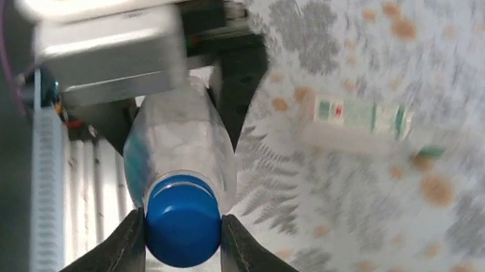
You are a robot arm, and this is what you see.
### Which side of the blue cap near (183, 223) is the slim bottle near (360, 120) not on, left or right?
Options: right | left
left

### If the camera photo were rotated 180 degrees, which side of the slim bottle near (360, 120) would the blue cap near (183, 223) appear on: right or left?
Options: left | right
right

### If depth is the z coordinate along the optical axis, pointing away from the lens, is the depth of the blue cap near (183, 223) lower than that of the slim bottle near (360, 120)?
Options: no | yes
yes

